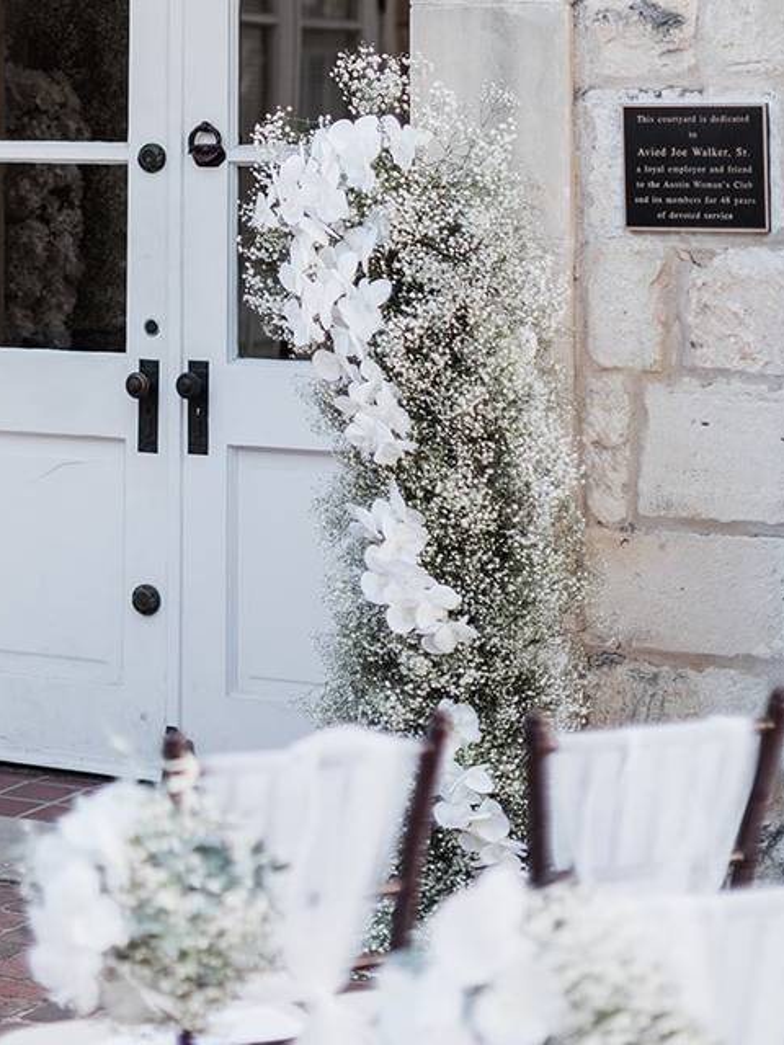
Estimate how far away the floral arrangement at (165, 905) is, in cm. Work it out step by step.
Edges: (21, 871), (278, 871)
Real size ~ 23.9 cm
Size in the image = 278 - 21 = 257 px
Focal length ~ 3950 px
Distance = focal length * real size / size in the image = 3950 * 23.9 / 257 = 367.3 cm
